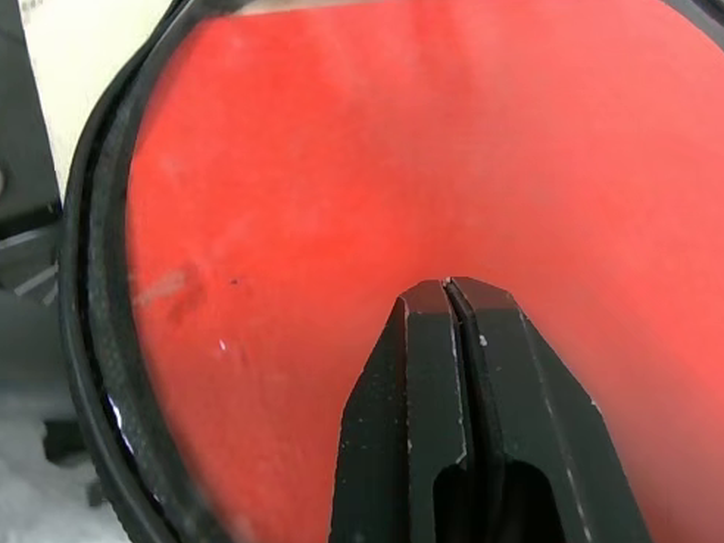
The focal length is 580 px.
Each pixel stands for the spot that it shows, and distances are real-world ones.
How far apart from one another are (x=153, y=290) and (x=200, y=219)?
0.052ft

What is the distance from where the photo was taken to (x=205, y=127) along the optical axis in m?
0.118

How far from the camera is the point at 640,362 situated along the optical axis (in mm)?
105

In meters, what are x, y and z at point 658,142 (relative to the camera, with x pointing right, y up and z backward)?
(0.066, 0.029, -0.125)

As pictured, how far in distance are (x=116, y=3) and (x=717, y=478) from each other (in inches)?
6.79

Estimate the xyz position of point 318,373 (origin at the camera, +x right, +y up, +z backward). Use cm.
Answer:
(-0.7, -1.8, -10.3)

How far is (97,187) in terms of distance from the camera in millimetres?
111

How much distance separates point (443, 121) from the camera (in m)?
0.122

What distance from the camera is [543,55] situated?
131 millimetres

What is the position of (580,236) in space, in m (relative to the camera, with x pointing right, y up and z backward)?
(0.044, 0.007, -0.115)

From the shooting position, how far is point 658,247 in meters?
0.115

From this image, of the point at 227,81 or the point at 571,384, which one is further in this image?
the point at 227,81

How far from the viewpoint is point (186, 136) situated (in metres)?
0.116

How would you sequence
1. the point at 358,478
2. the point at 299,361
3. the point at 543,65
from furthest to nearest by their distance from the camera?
1. the point at 543,65
2. the point at 299,361
3. the point at 358,478

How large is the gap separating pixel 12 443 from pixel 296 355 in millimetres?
813

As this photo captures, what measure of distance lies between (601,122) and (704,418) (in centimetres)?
6.4

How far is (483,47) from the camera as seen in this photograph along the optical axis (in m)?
0.130

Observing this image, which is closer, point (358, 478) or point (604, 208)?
point (358, 478)

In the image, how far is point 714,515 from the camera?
9.7cm

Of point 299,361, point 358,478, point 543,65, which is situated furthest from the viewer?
point 543,65

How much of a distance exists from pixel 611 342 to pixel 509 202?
1.30 inches

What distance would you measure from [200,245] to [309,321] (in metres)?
0.025

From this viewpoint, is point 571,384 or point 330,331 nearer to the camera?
point 571,384
